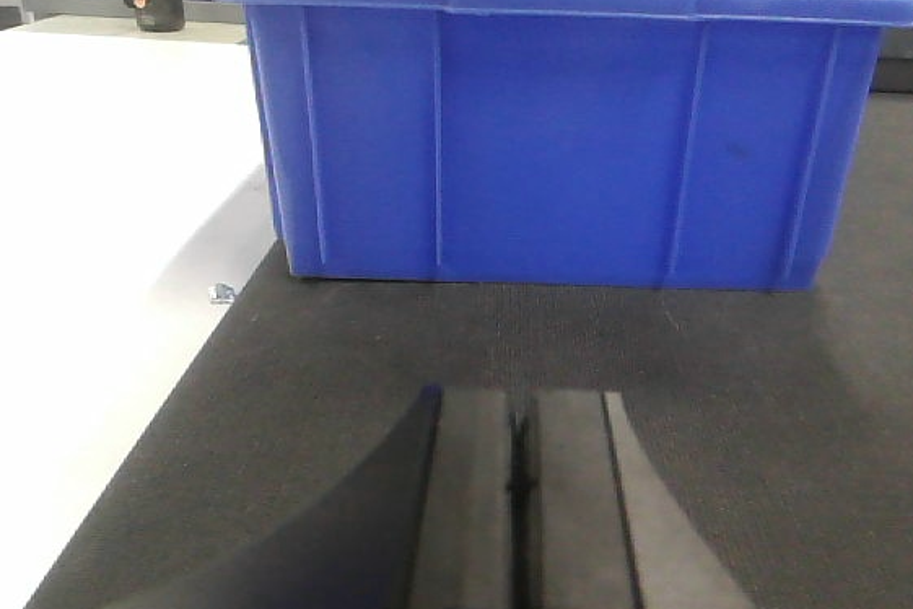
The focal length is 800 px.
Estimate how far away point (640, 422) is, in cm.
35.5
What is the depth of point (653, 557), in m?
0.08
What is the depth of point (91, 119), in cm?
93.5
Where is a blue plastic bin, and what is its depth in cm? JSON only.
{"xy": [493, 105], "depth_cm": 42.0}
